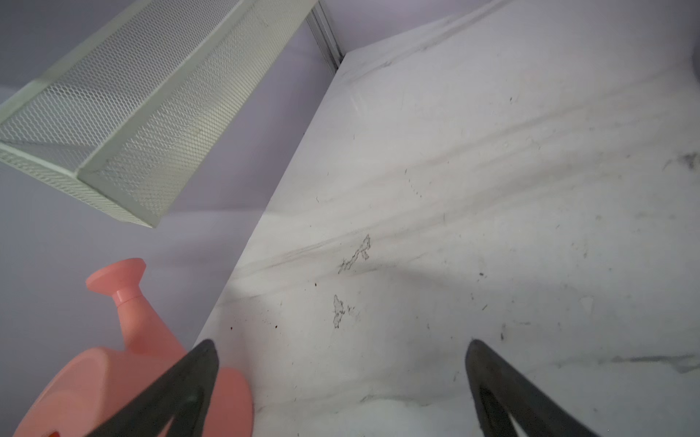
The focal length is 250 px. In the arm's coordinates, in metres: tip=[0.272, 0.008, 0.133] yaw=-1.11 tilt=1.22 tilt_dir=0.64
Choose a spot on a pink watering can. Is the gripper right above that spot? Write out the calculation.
Pink watering can: pixel (103, 378)
Where the gripper would land: (411, 394)
Offset right in the picture ≈ -0.157 m
Offset up in the picture ≈ 0.004 m
Picture right, in the arm's axes = (cos(yaw), sin(yaw)) = (cos(-1.11), sin(-1.11)) = (0.445, -0.896)
Picture up, in the arm's axes = (-sin(yaw), cos(yaw)) = (0.896, 0.445)
Move = offset right × picture right + offset up × picture up = -0.157 × (0.445, -0.896) + 0.004 × (0.896, 0.445) = (-0.066, 0.142) m
Goal = tip + move = (0.272, 0.008) + (-0.066, 0.142) = (0.206, 0.150) m
Distance to move = √((-0.066)² + 0.142²) = 0.157 m
Lined up (within 0.02 m)? 0.157 ≥ 0.02, so no
